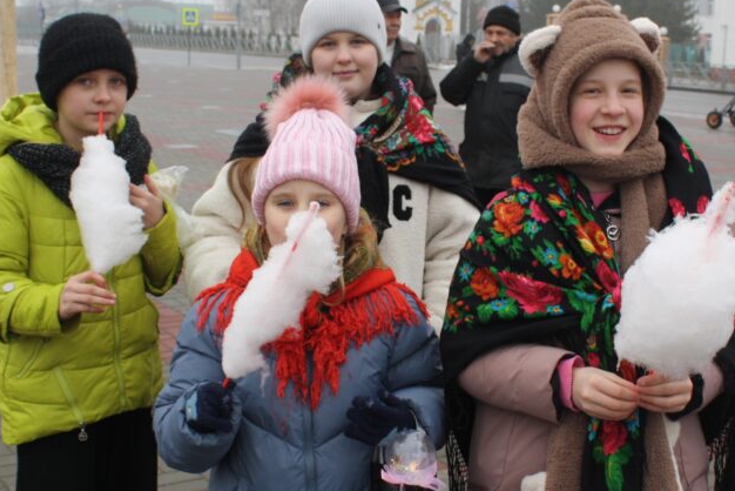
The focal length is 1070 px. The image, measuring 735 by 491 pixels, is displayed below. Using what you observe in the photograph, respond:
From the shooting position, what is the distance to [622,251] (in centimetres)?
232

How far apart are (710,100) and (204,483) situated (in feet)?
119

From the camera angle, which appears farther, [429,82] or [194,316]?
[429,82]

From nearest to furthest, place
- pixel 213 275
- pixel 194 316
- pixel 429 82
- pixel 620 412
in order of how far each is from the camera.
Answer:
pixel 620 412 → pixel 194 316 → pixel 213 275 → pixel 429 82

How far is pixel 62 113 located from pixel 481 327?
1.32 m

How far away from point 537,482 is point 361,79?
153 cm

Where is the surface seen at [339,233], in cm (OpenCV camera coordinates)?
(-6, -3, 244)

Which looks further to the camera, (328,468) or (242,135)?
(242,135)

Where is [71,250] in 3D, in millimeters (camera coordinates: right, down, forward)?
(-780, 14, 2872)

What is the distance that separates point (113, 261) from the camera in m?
2.63

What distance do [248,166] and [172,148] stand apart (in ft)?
46.6

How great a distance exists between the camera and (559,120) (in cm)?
235

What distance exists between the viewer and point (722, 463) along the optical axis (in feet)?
8.74

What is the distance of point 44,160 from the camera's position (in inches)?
109

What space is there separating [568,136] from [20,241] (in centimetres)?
143

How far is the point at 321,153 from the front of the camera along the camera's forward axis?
2404mm

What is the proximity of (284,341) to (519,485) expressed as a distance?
0.60 meters

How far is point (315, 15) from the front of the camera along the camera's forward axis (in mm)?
3362

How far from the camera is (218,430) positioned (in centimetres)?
224

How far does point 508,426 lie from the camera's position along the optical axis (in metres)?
2.35

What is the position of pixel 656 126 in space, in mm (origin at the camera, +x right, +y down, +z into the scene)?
(668, -275, 2455)

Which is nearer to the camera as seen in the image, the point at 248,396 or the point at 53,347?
the point at 248,396

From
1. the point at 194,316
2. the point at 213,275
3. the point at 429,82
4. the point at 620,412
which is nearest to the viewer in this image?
the point at 620,412
